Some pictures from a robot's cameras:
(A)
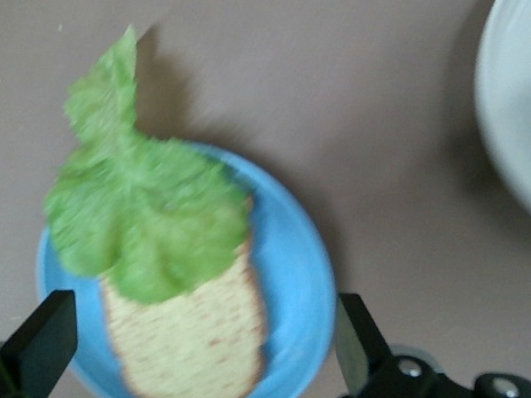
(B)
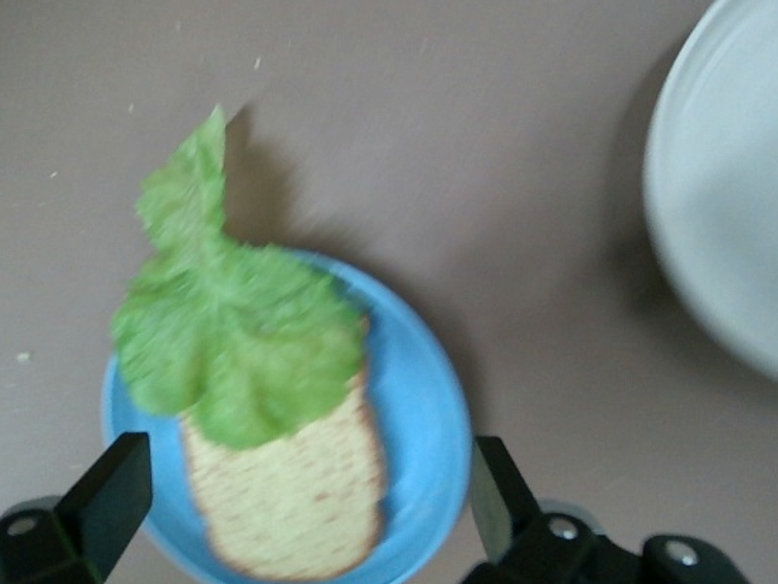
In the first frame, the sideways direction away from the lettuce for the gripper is right.
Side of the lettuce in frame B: left.
